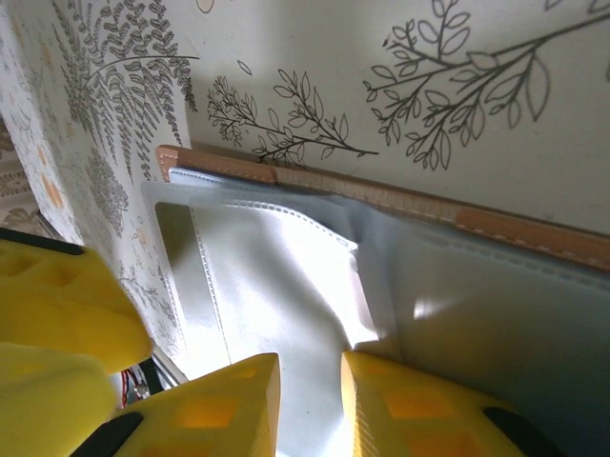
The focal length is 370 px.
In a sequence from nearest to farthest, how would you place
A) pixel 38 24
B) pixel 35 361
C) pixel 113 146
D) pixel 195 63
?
pixel 35 361 < pixel 195 63 < pixel 113 146 < pixel 38 24

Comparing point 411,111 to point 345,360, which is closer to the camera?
point 411,111

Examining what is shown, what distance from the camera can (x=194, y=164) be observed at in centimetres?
11.9

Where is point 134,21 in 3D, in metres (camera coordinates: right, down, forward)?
(-0.057, -0.069, 0.122)

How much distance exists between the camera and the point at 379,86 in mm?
65

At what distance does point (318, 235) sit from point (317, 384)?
0.160ft

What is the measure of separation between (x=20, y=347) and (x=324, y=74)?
8.4 centimetres

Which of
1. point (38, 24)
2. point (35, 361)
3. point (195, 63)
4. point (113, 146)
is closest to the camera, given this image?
point (35, 361)

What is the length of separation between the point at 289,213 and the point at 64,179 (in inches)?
11.94

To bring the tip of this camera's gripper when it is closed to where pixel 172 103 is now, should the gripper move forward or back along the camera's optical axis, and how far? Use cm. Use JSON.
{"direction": "forward", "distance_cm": 3.0}

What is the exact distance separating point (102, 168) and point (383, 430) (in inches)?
8.40

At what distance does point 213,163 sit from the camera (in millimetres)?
111

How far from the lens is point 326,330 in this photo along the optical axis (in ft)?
0.303

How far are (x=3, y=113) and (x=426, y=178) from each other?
550 mm

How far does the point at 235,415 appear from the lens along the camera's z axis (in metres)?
0.062

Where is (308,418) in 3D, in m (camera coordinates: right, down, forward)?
(0.000, 0.059, 0.115)

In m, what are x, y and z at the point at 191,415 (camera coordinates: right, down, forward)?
(-0.021, 0.034, 0.067)

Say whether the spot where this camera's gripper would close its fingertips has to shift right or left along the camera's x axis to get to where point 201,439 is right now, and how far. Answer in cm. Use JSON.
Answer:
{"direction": "left", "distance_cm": 1.8}

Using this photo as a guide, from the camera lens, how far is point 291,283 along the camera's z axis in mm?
93

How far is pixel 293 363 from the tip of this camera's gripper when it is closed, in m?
0.016

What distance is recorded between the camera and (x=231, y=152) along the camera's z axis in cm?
10.8

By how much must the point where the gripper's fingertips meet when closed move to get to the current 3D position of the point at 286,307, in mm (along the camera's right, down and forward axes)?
(-7, -15, 6)

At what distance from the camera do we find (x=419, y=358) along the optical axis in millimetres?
78

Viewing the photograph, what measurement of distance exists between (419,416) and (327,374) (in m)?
0.037

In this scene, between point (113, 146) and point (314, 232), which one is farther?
point (113, 146)

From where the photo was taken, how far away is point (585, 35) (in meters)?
0.043

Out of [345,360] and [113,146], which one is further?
[113,146]
